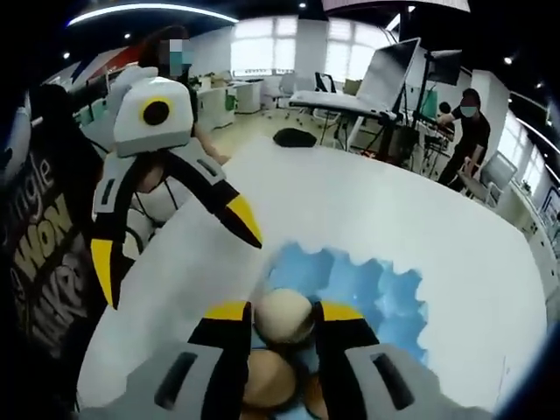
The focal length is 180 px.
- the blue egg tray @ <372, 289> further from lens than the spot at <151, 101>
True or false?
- true
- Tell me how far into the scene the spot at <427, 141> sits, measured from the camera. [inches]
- 55.3 inches.
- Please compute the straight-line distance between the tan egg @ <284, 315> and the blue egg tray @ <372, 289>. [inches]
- My estimate is 3.6 inches.
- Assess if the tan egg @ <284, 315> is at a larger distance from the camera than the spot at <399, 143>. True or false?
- false
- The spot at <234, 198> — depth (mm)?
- Looks like 161 millimeters.
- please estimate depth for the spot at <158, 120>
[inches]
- It's about 4.4 inches away.
